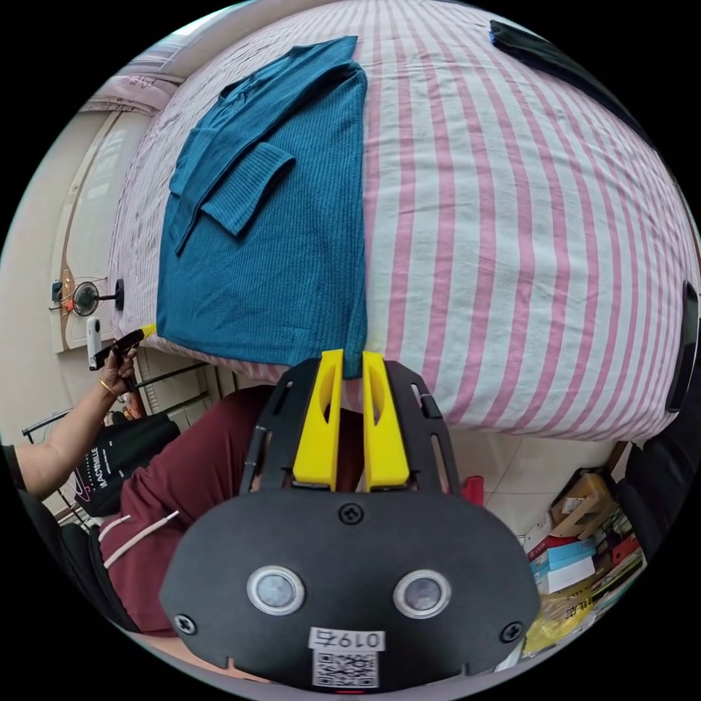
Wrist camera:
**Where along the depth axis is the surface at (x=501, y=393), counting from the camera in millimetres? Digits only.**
184

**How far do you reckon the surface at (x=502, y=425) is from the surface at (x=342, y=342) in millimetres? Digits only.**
220

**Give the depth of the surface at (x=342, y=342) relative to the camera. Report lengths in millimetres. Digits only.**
231

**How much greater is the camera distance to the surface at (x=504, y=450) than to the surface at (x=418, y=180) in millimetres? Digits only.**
699

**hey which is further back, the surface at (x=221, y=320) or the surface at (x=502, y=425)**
surface at (x=221, y=320)

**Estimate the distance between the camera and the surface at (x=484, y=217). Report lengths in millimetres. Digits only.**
156

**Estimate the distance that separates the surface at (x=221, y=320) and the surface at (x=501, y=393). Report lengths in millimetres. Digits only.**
426

